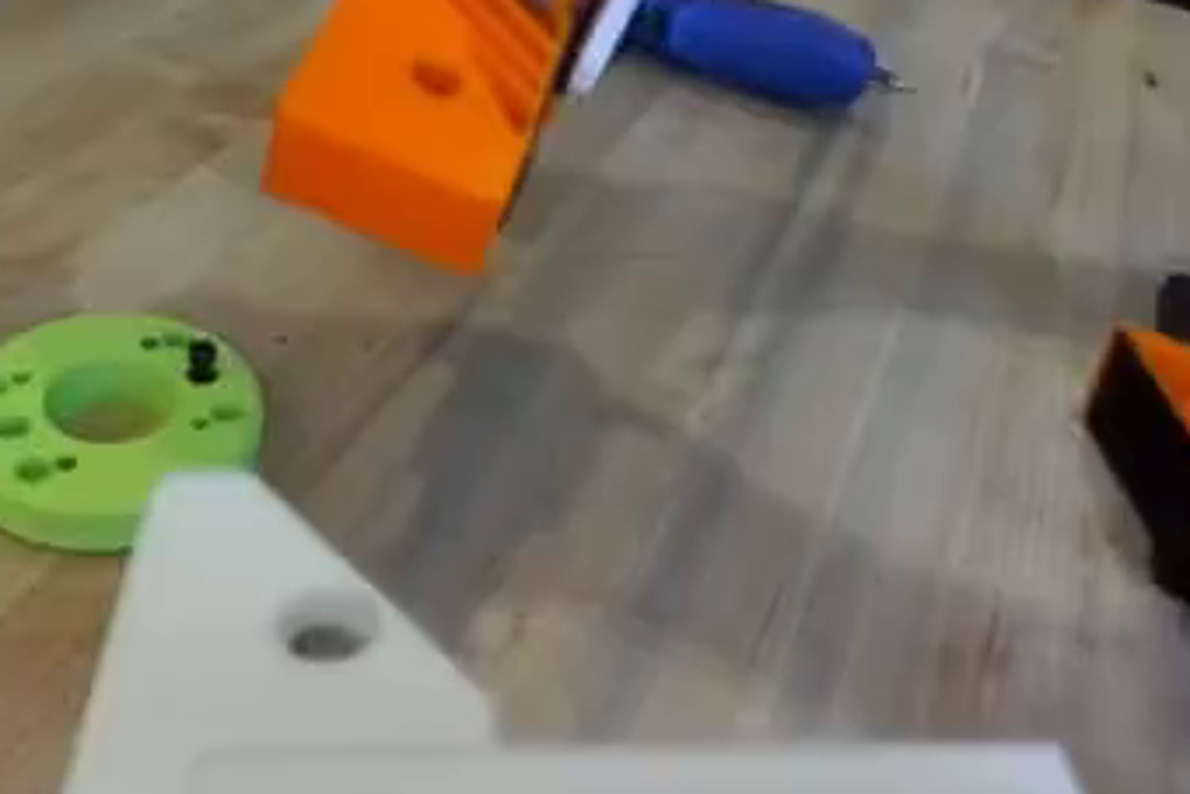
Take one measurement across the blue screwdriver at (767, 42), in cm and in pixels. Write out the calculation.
Real size ~ 4.6 cm
Opposite edges: (752, 91), (780, 5)
Size in pixels = sqrt((780 - 752)**2 + (91 - 5)**2) = 90 px
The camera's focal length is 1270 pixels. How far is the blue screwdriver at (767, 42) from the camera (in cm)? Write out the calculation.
Depth = focal length * real size / size in pixels = 1270 * 4.6 / 90 = 64.9 cm
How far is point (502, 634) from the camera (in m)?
0.360
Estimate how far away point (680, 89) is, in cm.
66.5
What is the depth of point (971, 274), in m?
0.556
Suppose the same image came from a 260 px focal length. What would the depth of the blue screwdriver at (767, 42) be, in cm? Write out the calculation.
Depth = focal length * real size / size in pixels = 260 * 4.6 / 90 = 13.3 cm
